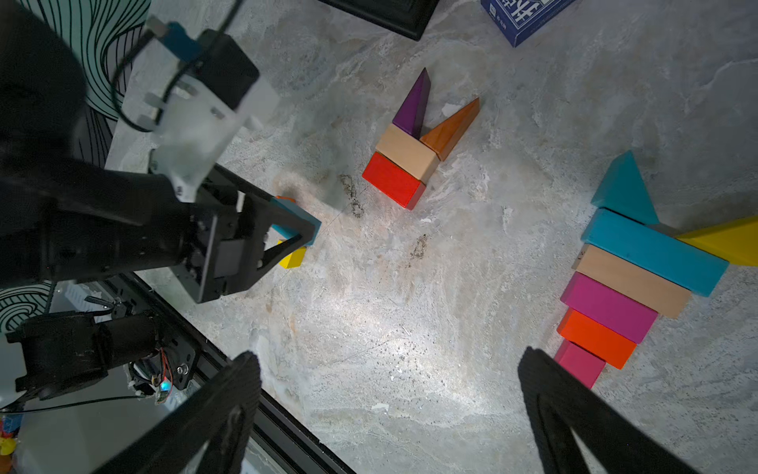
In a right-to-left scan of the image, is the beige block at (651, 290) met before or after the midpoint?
Before.
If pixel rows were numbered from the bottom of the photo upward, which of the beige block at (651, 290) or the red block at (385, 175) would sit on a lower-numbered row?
The beige block.
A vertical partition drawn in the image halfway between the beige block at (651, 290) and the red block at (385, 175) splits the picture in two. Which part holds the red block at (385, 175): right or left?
Left.
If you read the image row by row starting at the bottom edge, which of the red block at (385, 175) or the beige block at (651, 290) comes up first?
The beige block.
